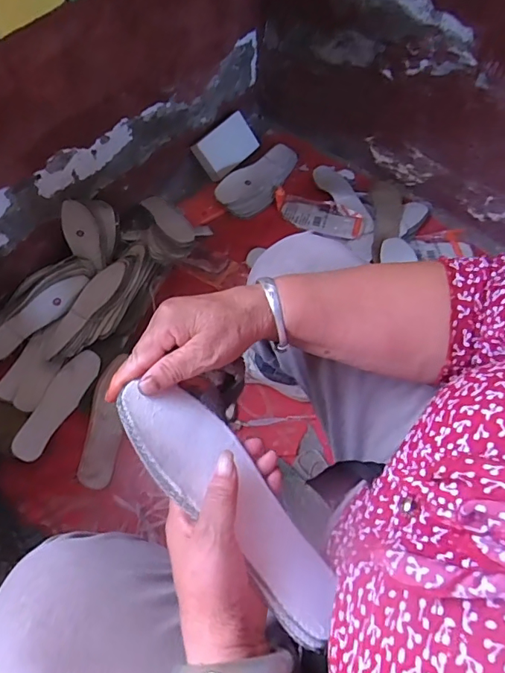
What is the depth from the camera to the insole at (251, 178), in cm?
111.4
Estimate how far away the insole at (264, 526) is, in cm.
34.5
